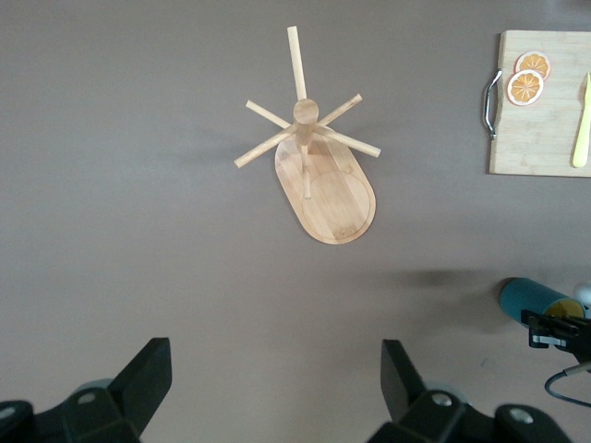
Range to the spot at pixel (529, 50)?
approx. 595 millimeters
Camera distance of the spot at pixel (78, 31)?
approx. 607 millimeters
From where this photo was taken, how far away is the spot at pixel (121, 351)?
approx. 664 millimeters
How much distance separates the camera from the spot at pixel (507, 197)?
approx. 637 millimeters
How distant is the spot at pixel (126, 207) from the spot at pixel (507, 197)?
approx. 682 millimeters
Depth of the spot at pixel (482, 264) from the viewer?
approx. 649 millimeters
